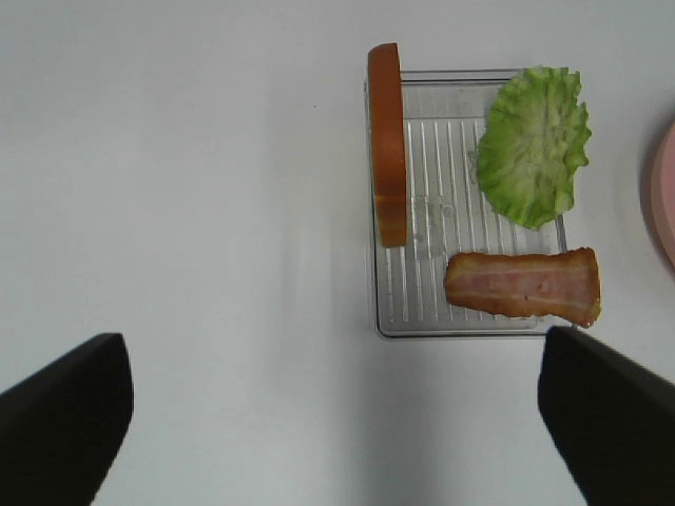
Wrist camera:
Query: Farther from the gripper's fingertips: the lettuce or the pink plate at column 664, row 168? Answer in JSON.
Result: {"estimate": "pink plate"}
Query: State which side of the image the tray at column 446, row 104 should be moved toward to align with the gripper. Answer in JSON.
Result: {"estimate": "left"}
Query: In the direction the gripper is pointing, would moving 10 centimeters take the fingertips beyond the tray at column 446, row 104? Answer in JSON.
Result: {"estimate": false}
